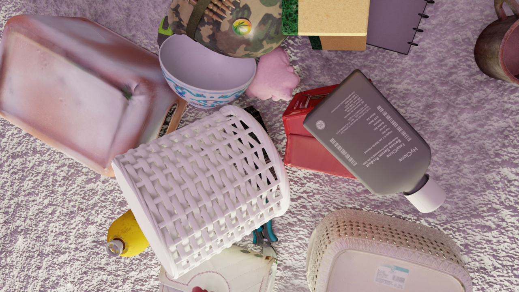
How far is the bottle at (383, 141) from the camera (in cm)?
42.4
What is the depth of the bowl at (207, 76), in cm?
57.7
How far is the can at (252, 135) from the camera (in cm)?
61.9
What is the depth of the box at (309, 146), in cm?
53.3
